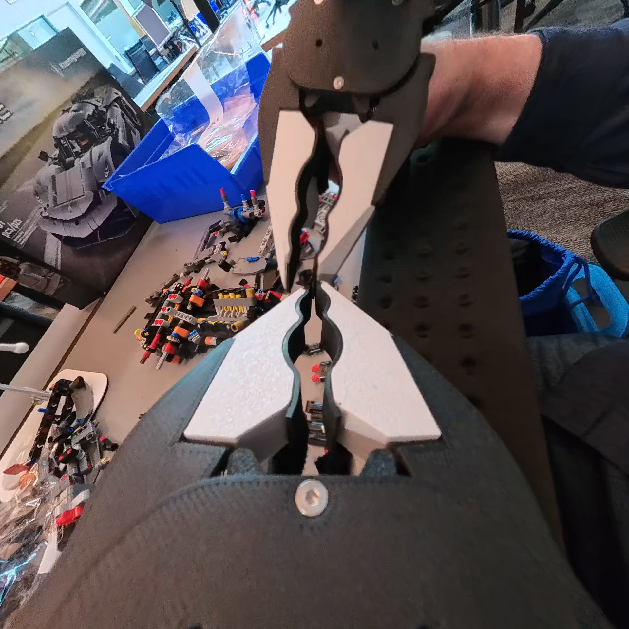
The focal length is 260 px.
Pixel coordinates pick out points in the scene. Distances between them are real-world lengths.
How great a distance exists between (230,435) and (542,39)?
11.72 inches

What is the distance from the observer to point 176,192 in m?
0.421

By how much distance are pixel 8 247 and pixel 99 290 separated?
0.407 ft

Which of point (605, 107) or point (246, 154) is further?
point (246, 154)

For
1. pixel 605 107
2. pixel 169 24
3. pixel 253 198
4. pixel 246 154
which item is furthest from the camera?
pixel 169 24

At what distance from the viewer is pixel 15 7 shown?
413.1 cm

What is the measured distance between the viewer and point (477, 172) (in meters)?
0.209

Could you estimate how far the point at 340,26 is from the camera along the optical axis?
13.5cm

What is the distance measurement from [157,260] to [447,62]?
0.463 metres

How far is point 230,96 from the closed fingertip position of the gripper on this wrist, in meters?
0.477

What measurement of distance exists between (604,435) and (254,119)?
54.1cm

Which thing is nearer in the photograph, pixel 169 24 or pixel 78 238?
pixel 78 238

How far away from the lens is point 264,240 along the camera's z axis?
0.320 m

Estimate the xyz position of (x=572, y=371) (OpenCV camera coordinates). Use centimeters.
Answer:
(21.1, 4.7, 21.5)

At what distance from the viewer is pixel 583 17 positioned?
1.252 meters

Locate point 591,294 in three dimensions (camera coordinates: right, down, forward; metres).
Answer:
(0.548, -0.039, 0.523)

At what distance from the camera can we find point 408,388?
7.5 centimetres

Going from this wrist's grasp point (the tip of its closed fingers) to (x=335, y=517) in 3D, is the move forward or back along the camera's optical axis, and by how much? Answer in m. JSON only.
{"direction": "back", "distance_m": 0.105}

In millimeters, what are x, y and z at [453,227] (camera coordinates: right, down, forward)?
(101, -64, 193)

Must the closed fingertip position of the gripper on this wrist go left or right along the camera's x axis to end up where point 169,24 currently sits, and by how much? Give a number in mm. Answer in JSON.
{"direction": "left", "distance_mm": 1774}

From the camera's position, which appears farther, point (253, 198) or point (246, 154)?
point (246, 154)

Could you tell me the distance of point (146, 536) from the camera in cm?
4.4

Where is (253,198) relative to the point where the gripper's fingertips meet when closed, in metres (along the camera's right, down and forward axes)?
(-0.075, -0.126, 0.171)

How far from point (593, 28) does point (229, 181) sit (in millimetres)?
354

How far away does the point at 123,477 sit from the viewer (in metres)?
0.056

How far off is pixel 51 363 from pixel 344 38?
1.998 ft

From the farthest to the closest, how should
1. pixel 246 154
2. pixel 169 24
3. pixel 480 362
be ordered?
pixel 169 24 → pixel 246 154 → pixel 480 362
